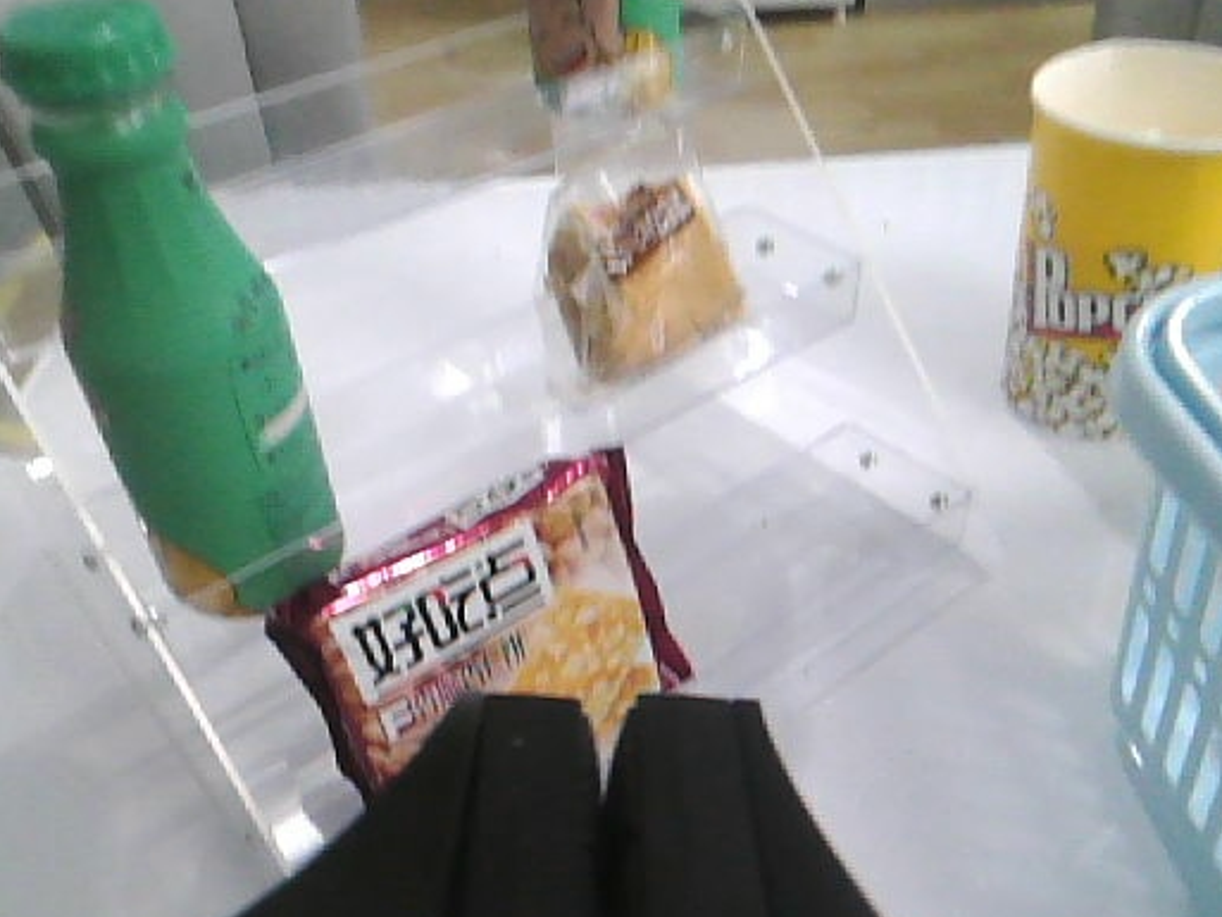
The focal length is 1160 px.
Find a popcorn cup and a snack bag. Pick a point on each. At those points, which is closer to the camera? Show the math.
Popcorn cup: at (1182, 208), depth ~ 51.3 cm
Snack bag: at (525, 591), depth ~ 41.4 cm
Compare the depths: 41.4 < 51.3
Answer: snack bag
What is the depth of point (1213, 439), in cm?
33.2
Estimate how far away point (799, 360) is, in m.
0.69
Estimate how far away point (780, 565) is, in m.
0.56
